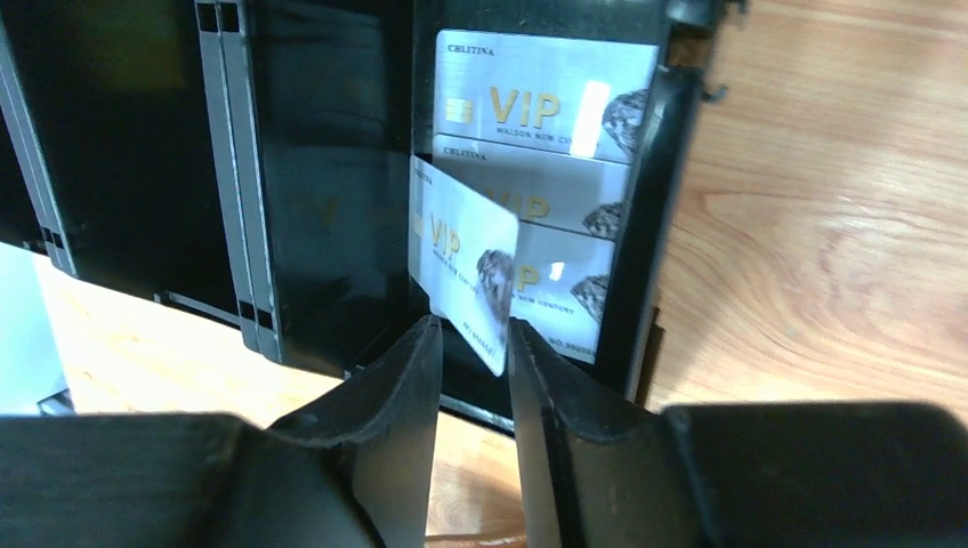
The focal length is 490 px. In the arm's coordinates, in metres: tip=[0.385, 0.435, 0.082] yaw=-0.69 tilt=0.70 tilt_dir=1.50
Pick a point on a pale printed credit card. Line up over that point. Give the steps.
Pale printed credit card: pixel (461, 227)
Going straight down, the gripper lands at: (488, 306)
Offset right in the image: about -0.017 m
Offset up in the image: about 0.022 m
Image right, in the arm's axes = (cos(yaw), sin(yaw)) = (cos(-0.69), sin(-0.69)) = (0.771, -0.637)
Image up, in the arm's axes = (-sin(yaw), cos(yaw)) = (0.637, 0.771)
Move = offset right * image right + offset up * image up = -0.017 * (0.771, -0.637) + 0.022 * (0.637, 0.771) = (0.001, 0.028) m
New position = tip + move = (0.385, 0.435) + (0.001, 0.028) = (0.386, 0.463) m
Length of the move = sqrt(0.001^2 + 0.028^2) = 0.028 m
Lined up before the move (within 0.02 m)? 0.028 >= 0.02, so no
